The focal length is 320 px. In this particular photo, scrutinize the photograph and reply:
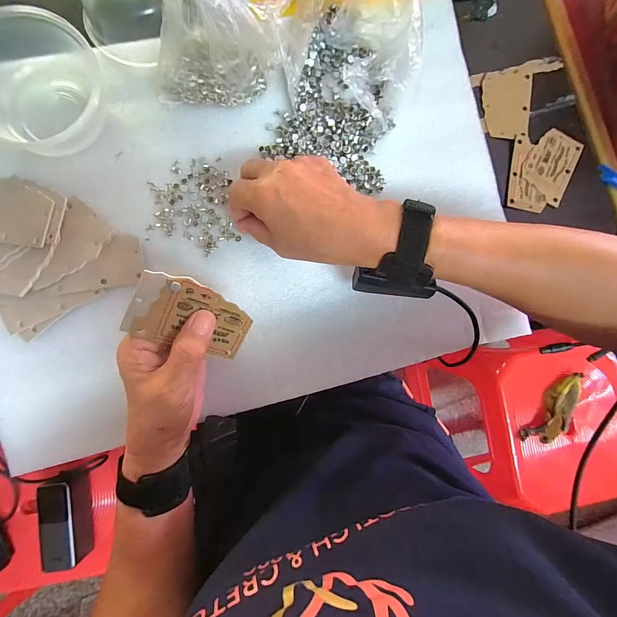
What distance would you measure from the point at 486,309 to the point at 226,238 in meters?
0.276

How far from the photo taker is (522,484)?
625mm

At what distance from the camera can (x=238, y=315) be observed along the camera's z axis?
0.814 feet

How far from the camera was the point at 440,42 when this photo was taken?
0.338m

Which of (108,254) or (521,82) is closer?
(108,254)

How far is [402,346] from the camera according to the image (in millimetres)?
329

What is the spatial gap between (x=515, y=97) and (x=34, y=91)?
0.483 m

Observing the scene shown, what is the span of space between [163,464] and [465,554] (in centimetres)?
21.7

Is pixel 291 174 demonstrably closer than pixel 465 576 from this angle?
No

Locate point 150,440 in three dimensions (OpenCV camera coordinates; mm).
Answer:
(-119, 100, 241)

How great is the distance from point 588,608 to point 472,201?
31.9 cm

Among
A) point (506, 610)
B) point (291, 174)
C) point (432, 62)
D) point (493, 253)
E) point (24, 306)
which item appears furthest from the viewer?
point (432, 62)

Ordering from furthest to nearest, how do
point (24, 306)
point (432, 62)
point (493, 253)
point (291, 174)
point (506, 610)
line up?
point (432, 62)
point (24, 306)
point (291, 174)
point (493, 253)
point (506, 610)

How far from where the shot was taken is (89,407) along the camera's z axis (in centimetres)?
29.8

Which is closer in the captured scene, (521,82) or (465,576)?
(465,576)

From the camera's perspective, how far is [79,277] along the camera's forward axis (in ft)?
0.948

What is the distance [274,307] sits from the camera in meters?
0.312

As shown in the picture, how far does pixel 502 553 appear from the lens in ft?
0.535

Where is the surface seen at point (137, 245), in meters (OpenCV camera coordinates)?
(-0.160, -0.059, 0.301)

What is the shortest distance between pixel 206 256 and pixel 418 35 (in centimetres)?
25.0

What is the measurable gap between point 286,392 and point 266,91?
299 millimetres

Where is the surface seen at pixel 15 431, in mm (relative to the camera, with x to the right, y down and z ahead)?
(-259, 109, 284)

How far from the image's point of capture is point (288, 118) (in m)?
0.319
